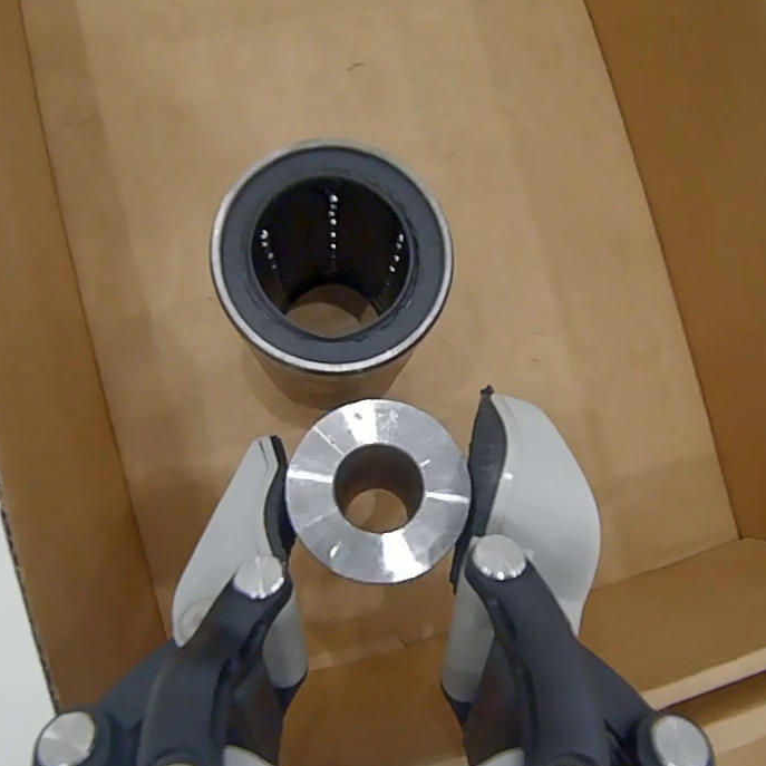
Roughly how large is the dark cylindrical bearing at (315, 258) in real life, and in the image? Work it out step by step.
True span ≈ 5.0 cm
Edges: (229, 193), (421, 338)
Span in the image = √((421 - 229)² + (338 - 193)²) = 241 px
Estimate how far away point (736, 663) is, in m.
0.12
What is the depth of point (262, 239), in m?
0.12
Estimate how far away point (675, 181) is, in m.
0.18
